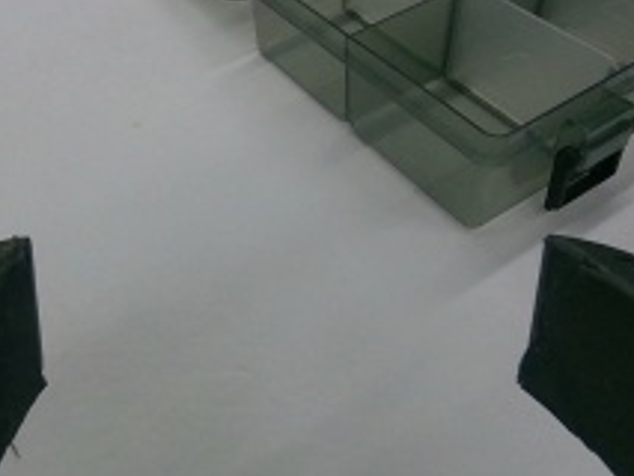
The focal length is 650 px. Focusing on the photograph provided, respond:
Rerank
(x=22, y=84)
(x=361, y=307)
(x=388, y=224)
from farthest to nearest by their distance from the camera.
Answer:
1. (x=22, y=84)
2. (x=388, y=224)
3. (x=361, y=307)

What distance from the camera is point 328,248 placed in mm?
211

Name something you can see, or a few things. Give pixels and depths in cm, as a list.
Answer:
- box [531, 34]: 21.6 cm

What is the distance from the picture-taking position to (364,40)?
21.5 cm

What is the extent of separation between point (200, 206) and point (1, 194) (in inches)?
3.02

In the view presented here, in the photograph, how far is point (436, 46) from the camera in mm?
238

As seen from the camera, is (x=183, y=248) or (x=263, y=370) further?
(x=183, y=248)

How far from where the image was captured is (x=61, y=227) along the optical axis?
0.216m

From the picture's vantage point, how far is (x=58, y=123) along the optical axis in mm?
251

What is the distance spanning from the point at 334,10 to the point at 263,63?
0.125 ft

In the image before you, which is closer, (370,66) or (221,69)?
(370,66)

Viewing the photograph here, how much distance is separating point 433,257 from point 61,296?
4.66 inches

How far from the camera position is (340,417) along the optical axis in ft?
0.573

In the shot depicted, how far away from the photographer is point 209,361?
18.5 cm

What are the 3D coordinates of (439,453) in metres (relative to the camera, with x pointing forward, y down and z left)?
(0.169, 0.055, -0.030)

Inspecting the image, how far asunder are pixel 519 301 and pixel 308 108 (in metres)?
0.109

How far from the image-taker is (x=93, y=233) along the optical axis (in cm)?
21.5

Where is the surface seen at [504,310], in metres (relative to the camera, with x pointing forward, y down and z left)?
(0.196, 0.021, -0.053)
